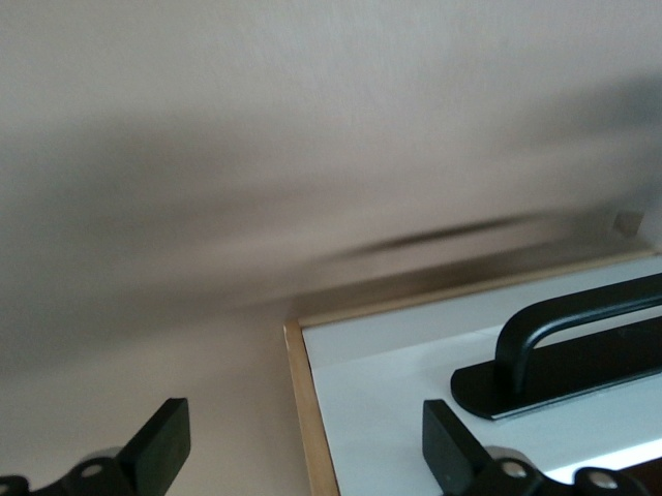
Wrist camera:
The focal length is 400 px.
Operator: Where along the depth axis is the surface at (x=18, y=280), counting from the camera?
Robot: 25.3cm
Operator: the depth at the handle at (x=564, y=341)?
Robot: 24.7cm
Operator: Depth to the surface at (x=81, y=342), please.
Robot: 27.9cm
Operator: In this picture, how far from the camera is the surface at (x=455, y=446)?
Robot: 11.3cm
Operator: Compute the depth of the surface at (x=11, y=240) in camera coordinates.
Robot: 24.3cm
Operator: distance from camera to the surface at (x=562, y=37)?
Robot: 26.9cm
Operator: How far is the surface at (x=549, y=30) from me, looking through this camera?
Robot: 26.5cm
